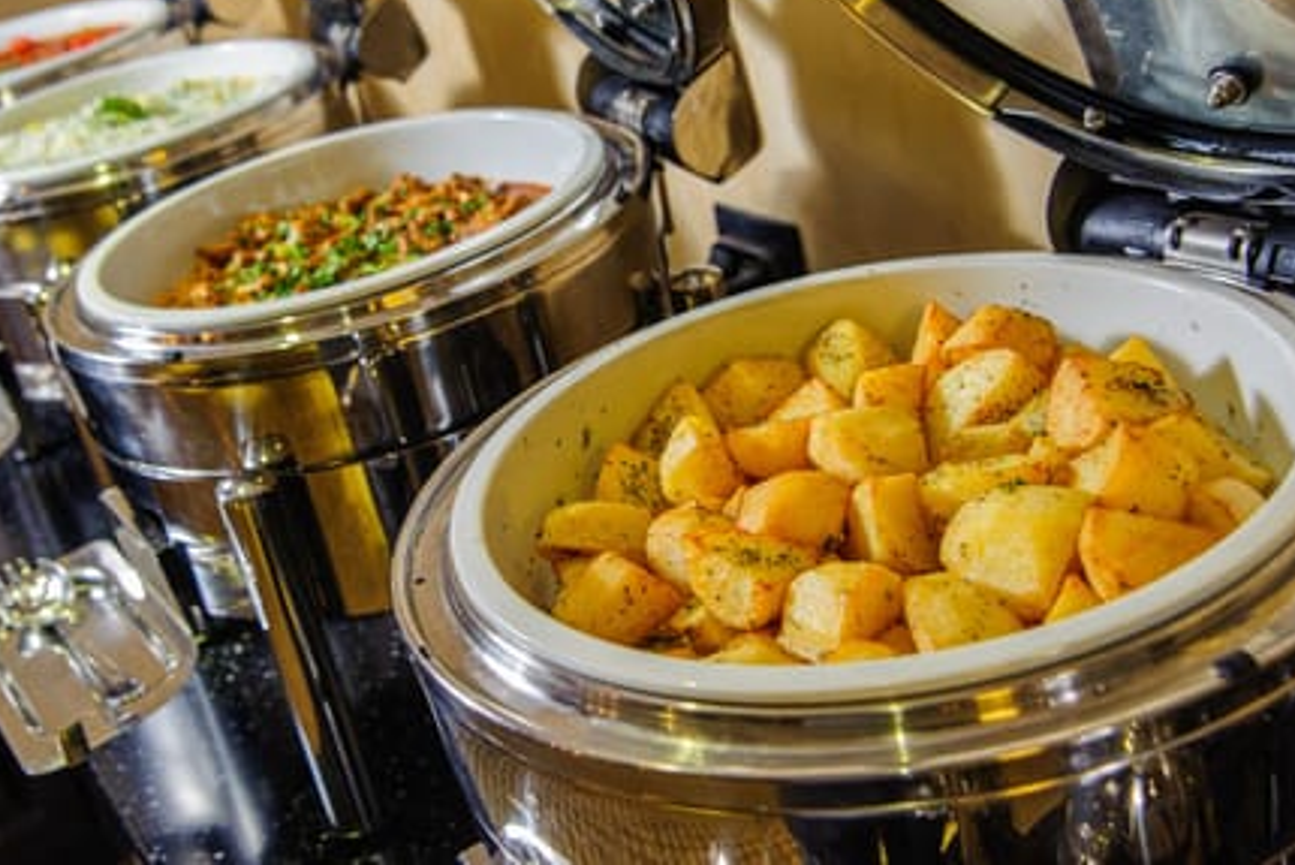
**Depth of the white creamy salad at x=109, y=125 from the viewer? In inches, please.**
85.2 inches

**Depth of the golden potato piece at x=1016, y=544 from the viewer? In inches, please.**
44.4 inches

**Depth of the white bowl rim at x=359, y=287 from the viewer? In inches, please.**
59.0 inches

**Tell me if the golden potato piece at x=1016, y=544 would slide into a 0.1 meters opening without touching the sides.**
yes

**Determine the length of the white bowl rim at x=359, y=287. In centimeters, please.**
35.7 centimeters

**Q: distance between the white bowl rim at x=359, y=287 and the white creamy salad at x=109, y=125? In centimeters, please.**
73.4 centimeters

